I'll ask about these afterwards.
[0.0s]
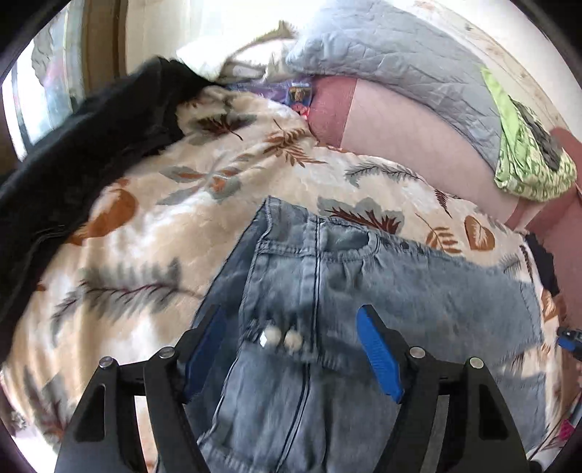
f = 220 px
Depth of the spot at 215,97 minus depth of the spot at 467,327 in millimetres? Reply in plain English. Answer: The spot at 215,97 sits deeper in the scene than the spot at 467,327, by 212 millimetres.
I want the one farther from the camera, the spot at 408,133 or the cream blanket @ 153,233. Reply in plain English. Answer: Given the spot at 408,133 and the cream blanket @ 153,233, the farther one from the lens is the spot at 408,133.
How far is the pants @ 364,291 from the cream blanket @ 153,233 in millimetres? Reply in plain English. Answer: The distance from the pants @ 364,291 to the cream blanket @ 153,233 is 227 millimetres.
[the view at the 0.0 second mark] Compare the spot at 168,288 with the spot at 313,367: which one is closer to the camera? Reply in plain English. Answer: In the comparison between the spot at 168,288 and the spot at 313,367, the closer to the camera is the spot at 313,367.
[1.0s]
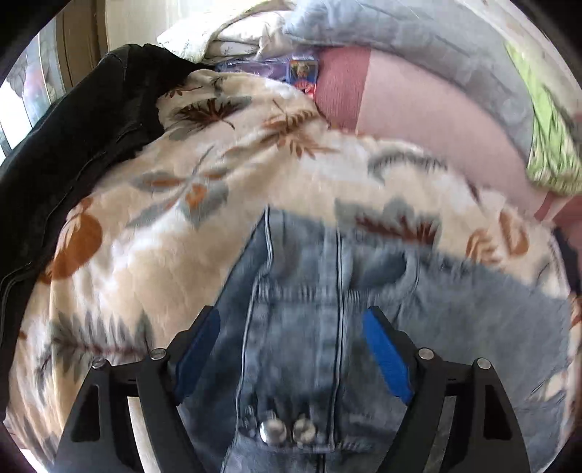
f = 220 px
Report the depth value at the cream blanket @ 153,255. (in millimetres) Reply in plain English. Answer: From the viewpoint of this photo, the cream blanket @ 153,255 is 146 millimetres away.
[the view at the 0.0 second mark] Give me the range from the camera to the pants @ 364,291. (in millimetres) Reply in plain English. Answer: Measured from the camera, the pants @ 364,291 are 202 millimetres away.
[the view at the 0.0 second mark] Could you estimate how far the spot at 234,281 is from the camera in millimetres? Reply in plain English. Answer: The camera depth at the spot at 234,281 is 205 millimetres.
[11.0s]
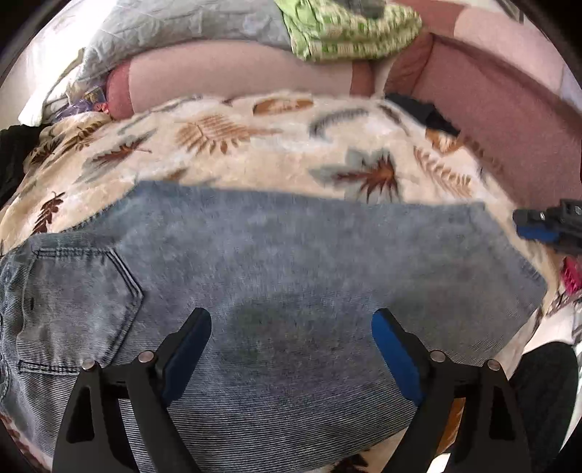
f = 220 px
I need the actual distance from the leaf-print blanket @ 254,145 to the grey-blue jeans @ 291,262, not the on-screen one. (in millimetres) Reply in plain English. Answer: The segment joining the leaf-print blanket @ 254,145 and the grey-blue jeans @ 291,262 has a length of 185 millimetres.
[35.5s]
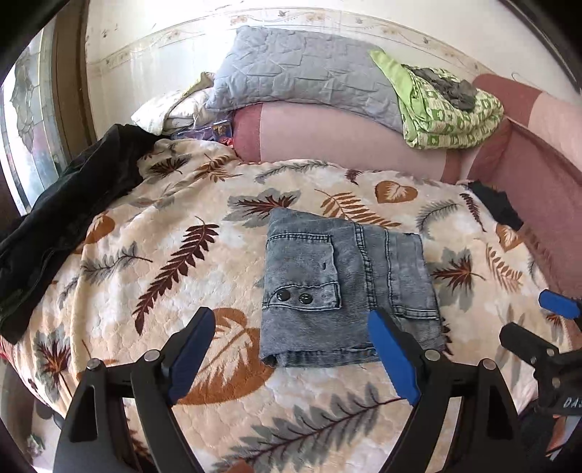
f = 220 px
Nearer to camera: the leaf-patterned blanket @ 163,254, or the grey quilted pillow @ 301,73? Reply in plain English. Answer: Of the leaf-patterned blanket @ 163,254 and the grey quilted pillow @ 301,73, the camera is closer to the leaf-patterned blanket.
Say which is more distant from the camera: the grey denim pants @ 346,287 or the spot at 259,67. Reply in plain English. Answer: Between the spot at 259,67 and the grey denim pants @ 346,287, the one that lies farther from the camera is the spot at 259,67.
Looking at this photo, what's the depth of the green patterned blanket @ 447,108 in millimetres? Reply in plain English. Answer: The camera sees the green patterned blanket @ 447,108 at a depth of 409 millimetres.
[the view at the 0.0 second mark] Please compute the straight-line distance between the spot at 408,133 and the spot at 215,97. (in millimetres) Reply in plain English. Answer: A straight line from the spot at 408,133 to the spot at 215,97 would be 472 millimetres long.
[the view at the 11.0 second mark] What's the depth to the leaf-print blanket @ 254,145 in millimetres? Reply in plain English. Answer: As far as I can tell, the leaf-print blanket @ 254,145 is 265 millimetres from the camera.
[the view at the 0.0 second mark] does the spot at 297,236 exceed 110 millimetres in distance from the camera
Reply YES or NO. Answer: YES
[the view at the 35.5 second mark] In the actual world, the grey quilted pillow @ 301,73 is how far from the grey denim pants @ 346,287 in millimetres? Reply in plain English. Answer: The segment joining the grey quilted pillow @ 301,73 and the grey denim pants @ 346,287 has a length of 581 millimetres.
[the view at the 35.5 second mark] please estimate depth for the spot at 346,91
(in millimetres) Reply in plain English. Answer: Looking through the camera, the spot at 346,91 is about 494 millimetres away.
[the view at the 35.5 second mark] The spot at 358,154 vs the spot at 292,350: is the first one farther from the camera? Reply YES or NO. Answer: YES
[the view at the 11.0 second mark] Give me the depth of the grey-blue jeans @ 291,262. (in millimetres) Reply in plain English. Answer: The grey-blue jeans @ 291,262 appear at a camera distance of 159 millimetres.
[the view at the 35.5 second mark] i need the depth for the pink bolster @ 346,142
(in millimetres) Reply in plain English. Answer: The pink bolster @ 346,142 appears at a camera distance of 588 millimetres.
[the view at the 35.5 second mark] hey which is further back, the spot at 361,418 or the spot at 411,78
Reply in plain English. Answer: In terms of distance to the camera, between the spot at 361,418 and the spot at 411,78 the larger belongs to the spot at 411,78.
